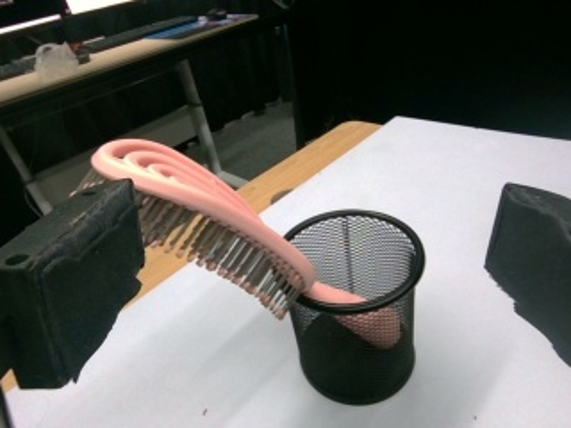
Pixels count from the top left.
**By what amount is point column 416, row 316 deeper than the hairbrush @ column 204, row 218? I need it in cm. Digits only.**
15.2

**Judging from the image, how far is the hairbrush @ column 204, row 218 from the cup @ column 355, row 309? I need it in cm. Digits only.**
9.4

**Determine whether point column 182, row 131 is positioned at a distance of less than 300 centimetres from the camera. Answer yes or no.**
Yes.

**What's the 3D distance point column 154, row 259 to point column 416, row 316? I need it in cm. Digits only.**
29.4

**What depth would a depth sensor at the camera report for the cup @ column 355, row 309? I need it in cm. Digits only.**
19.7

